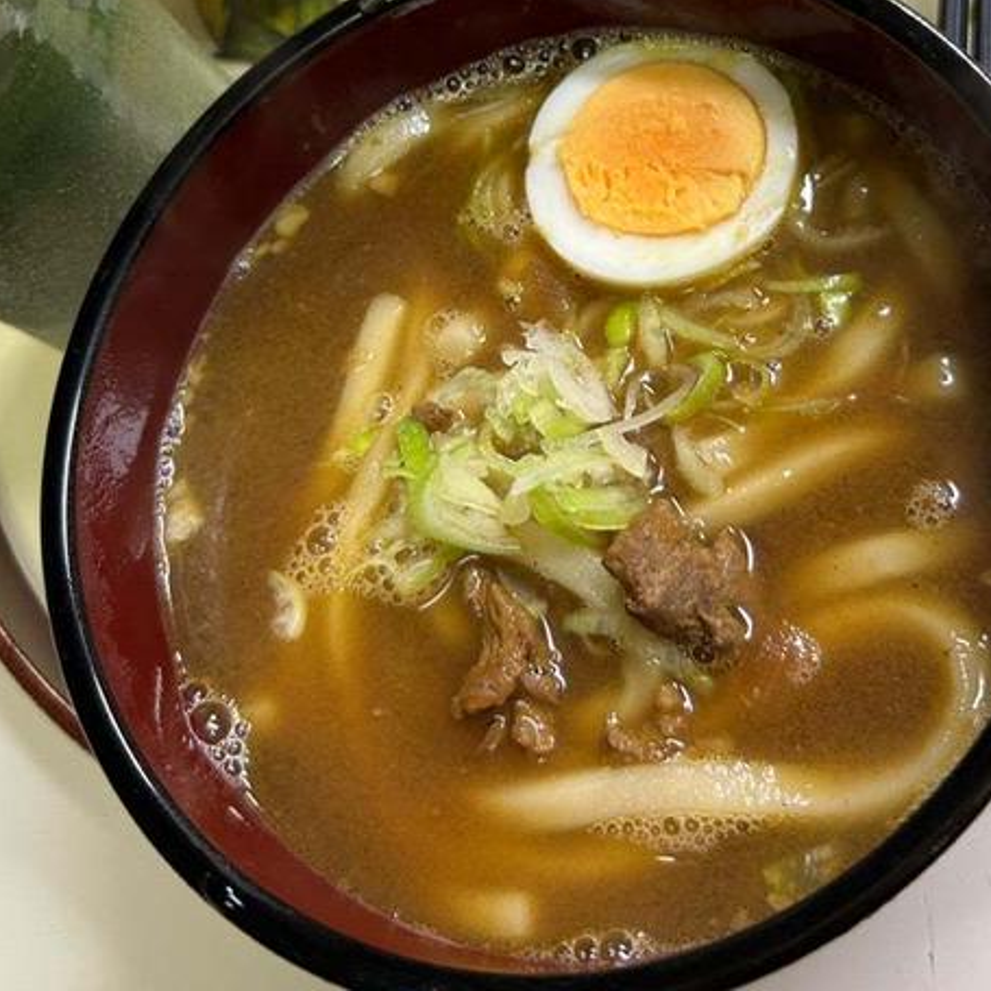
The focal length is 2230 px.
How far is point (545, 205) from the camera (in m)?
0.404
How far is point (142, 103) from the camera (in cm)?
40.4
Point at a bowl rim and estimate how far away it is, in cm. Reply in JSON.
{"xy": [965, 772], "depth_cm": 32.2}
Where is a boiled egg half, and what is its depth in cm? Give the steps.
Position in the image: (661, 162)
Edge pixels: (532, 214), (791, 109)
Span in the image = sqrt((791 - 532)^2 + (214 - 109)^2) = 279 px
Real span ≈ 5.0 cm
Depth = focal length * real span / span in the image = 2230 * 5.0 / 279 = 40.0 cm
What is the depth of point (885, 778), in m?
0.352
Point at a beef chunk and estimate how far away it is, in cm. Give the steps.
Position in the image: (682, 582)
Edge pixels: (632, 523), (739, 647)
Span in the image = sqrt((739 - 632)^2 + (647 - 523)^2) = 164 px
Real span ≈ 2.6 cm
Depth = focal length * real span / span in the image = 2230 * 2.6 / 164 = 35.4 cm
